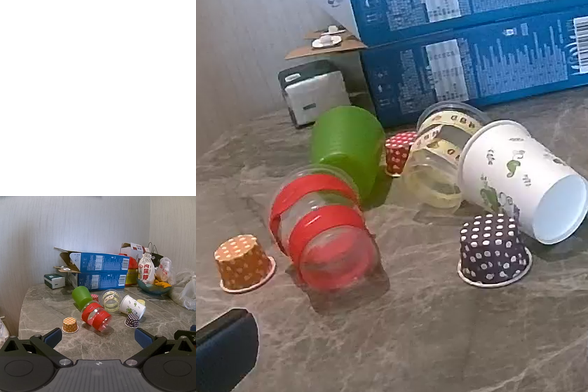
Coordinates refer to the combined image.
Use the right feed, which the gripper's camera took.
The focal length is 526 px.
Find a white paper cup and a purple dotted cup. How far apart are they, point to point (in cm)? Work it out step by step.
White paper cup: at (522, 179), depth ~ 33.8 cm
Purple dotted cup: at (492, 251), depth ~ 32.2 cm
Gap in the image plane ~ 5.0 cm
Depth gap = 33.8 - 32.2 = 1.6 cm
Distance = sqrt(gap in the image plane**2 + depth gap**2) = sqrt(5.0**2 + 1.6**2) = 5.2 cm
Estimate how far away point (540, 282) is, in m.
0.32
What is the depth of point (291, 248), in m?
0.34
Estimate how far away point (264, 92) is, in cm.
84.4
